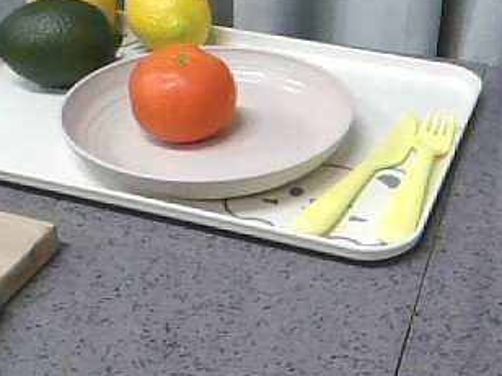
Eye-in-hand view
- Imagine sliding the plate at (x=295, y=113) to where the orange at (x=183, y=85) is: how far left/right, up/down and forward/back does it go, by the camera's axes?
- left 2.8 inches, up 0.2 inches and back 2.8 inches
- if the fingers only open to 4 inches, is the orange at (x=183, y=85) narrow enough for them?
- yes
